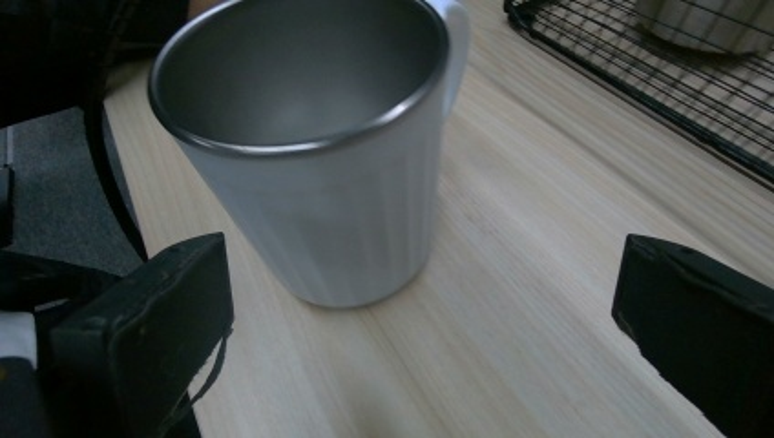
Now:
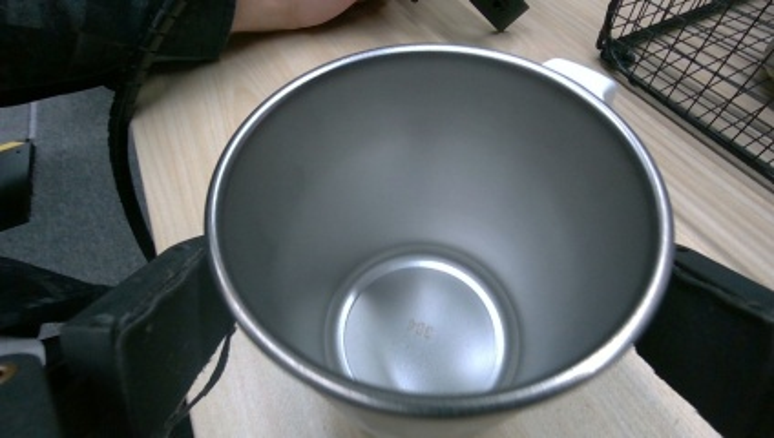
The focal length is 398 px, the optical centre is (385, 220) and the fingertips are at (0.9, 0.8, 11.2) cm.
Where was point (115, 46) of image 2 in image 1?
[86, 31]
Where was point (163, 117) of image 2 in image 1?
[133, 97]
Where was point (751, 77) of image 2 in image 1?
[626, 24]
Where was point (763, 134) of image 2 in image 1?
[632, 65]
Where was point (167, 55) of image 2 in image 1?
[131, 42]
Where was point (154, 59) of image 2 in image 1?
[120, 44]
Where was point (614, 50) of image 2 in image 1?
[516, 11]
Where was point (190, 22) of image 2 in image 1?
[150, 9]
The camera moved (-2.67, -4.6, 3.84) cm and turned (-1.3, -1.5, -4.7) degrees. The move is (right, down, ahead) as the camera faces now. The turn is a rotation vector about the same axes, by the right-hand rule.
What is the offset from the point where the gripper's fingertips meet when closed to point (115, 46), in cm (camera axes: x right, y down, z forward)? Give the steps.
Match in image 1: (86, 31)
Lens distortion: small
With the camera's turn undone = (86, 31) rotated by (1.3, 1.5, 4.7) degrees = (115, 0)
Shift in y = 0 − 46 = -46 px
Pixels from centre = 0 − 220 = -220 px
Depth = (focal length × move down − pixels from centre × move ahead) / shift = (398 × (-4.6) − (-220) × 3.84) / (-46) = (-1830.8 − (-844.8)) / (-46) = -986 / (-46) = 21.4 cm
Right of the camera ≈ -14.7 cm
Down from the camera ≈ -9.5 cm
Offset = (right, down, depth) − fingertips = (-14.7, -9.5, 21.4) − (0.9, 0.8, 11.2) = (-15.6, -10.3, 10.2) cm
Is that point where the fingertips would close? no
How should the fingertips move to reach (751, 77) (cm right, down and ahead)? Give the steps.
Match in image 1: (626, 24)
Lens distortion: small
With the camera's turn undone = (626, 24) rotated by (1.3, 1.5, 4.7) degrees = (659, 31)
Shift in x = 659 − 751 = -92 px
Pixels from centre = 659 − 385 = 274 px
Depth = (focal length × move right − pixels from centre × move ahead) / shift = (398 × (-2.67) − 274 × 3.84) / (-92) = (-1062.66 − 1052.16) / (-92) = -2114.82 / (-92) = 23.0 cm
Right of the camera ≈ 21.4 cm
Down from the camera ≈ -8.3 cm
Offset = (right, down, depth) − fingertips = (21.4, -8.3, 23.0) − (0.9, 0.8, 11.2) = (20.5, -9.1, 11.8) cm
Is that point where the fingertips would close? no
